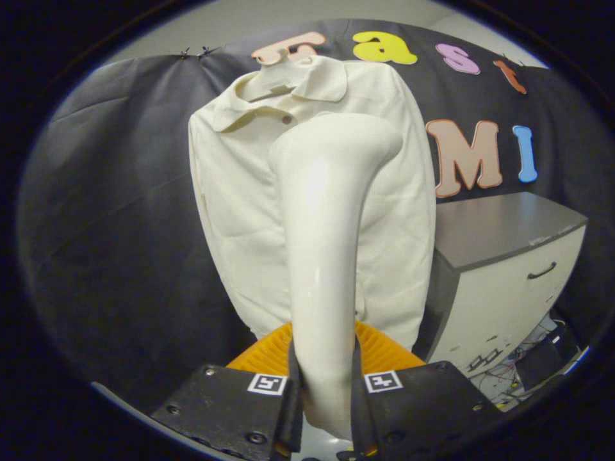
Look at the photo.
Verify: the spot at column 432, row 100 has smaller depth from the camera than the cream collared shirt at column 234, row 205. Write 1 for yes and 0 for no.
0
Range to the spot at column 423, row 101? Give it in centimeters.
42.5 cm.
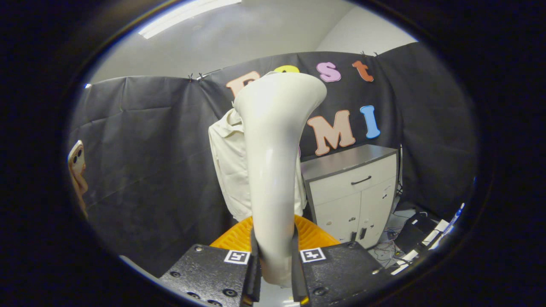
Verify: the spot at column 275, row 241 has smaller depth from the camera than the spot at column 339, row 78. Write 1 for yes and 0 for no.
1
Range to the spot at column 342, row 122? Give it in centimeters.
49.6 cm.
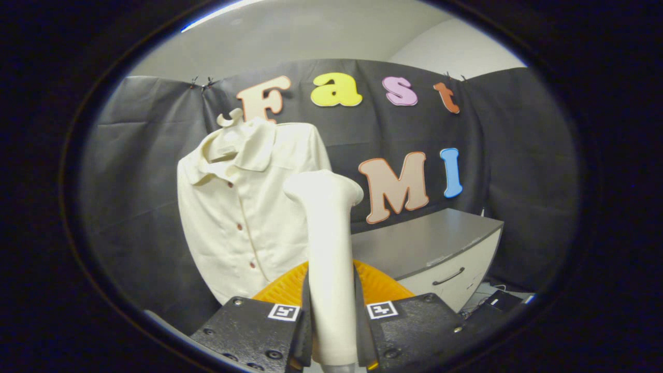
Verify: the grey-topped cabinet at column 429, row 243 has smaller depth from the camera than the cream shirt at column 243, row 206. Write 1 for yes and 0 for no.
0
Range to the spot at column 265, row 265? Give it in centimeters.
29.6 cm.
